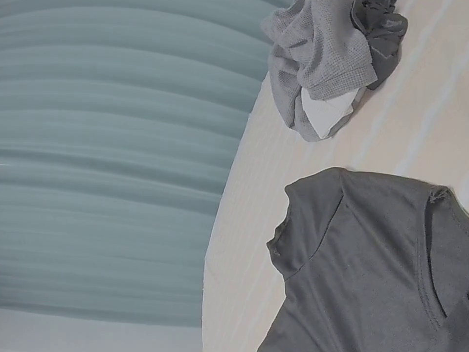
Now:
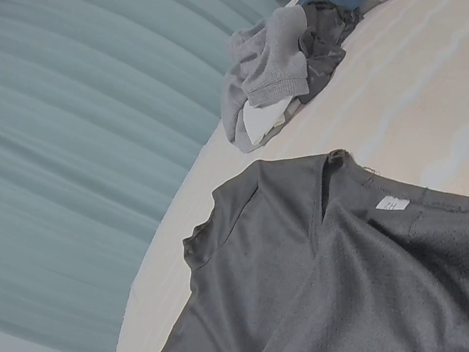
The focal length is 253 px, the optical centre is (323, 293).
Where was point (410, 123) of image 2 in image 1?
out of view
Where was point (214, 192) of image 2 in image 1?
[287, 188]
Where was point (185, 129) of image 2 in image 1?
[224, 98]
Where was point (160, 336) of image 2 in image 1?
[255, 326]
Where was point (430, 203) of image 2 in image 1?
out of view
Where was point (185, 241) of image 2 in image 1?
[269, 244]
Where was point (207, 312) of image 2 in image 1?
[310, 323]
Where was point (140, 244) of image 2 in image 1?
[203, 217]
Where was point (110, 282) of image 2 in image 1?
[182, 257]
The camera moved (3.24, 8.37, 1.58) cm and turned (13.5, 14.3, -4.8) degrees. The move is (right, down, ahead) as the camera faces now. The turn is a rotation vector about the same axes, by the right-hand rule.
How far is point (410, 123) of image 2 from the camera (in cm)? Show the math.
In image 1: out of view, so can't triangulate
Estimated depth ≈ 15.3 cm
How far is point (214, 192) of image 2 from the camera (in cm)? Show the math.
In image 1: (287, 188)
Lens distortion: too large to triangulate
Estimated depth ≈ 39.5 cm
